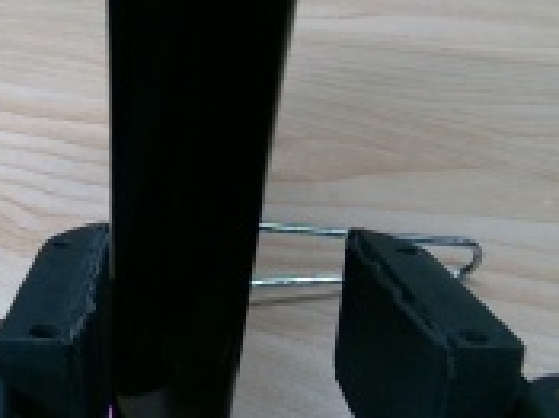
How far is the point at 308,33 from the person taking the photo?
304 mm

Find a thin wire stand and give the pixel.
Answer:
(301, 282)

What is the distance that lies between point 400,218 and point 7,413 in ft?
0.533

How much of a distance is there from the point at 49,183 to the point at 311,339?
4.38 inches

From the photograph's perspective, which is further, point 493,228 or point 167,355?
point 493,228

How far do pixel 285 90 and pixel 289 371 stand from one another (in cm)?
13.1

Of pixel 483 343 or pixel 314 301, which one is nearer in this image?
pixel 483 343

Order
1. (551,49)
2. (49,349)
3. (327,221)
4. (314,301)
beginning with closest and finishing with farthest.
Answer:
(49,349) < (314,301) < (327,221) < (551,49)

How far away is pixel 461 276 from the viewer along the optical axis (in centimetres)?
19.3

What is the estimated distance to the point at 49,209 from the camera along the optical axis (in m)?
0.223

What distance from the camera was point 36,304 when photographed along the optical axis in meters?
0.076

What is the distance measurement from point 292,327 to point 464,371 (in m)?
0.109

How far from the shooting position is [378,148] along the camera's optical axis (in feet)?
0.787

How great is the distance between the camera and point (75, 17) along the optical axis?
33.3cm

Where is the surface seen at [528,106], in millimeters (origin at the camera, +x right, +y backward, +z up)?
(83, -254, 34)

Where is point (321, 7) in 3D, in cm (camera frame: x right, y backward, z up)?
(1.7, -32.2, 8.9)

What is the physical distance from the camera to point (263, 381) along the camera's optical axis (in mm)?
169

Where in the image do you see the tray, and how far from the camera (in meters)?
(199, 119), 0.065 meters

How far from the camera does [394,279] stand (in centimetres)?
9.2
